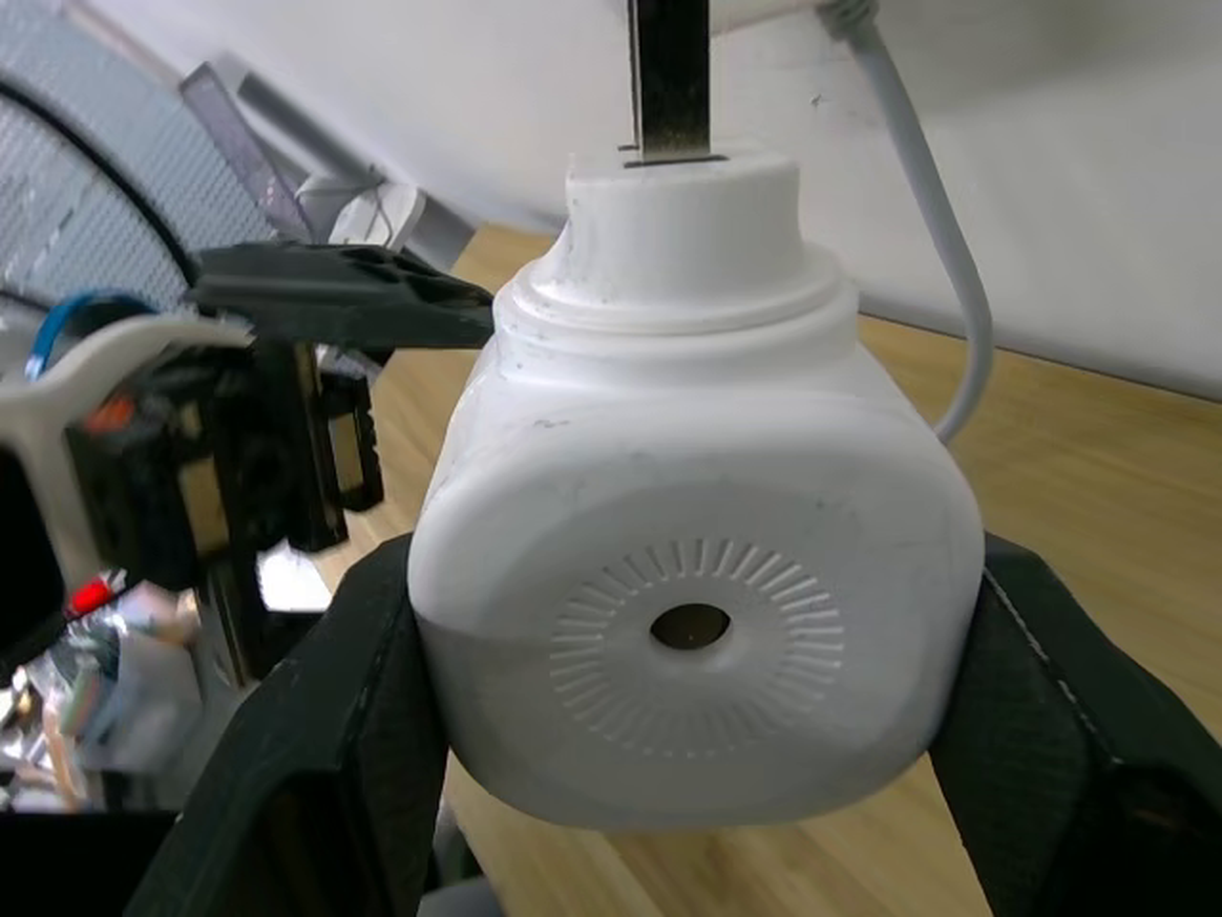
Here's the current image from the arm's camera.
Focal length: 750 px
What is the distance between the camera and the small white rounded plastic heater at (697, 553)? 7.1 centimetres
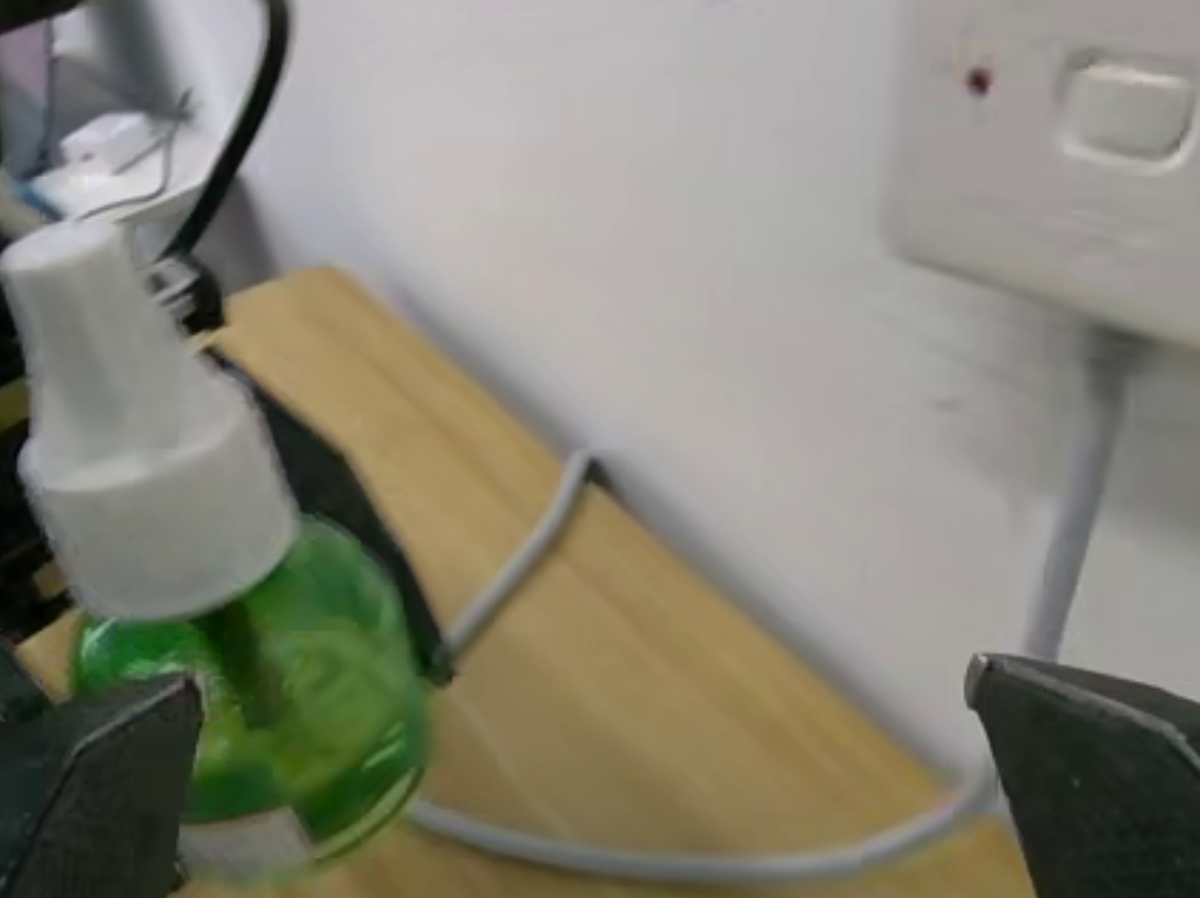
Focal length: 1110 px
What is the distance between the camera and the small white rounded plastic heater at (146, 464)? 12.0 centimetres
